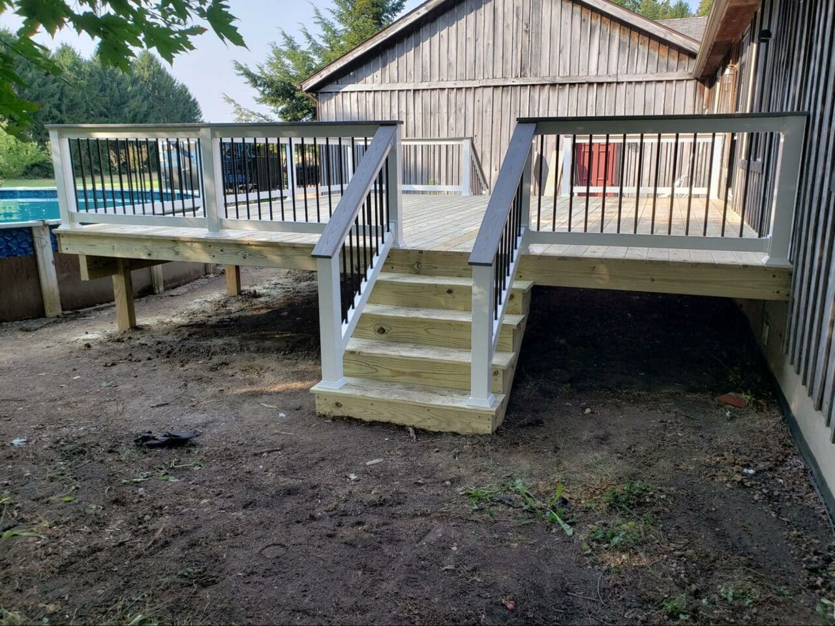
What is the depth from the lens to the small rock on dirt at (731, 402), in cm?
414.1
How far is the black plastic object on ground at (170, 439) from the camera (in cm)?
368.4
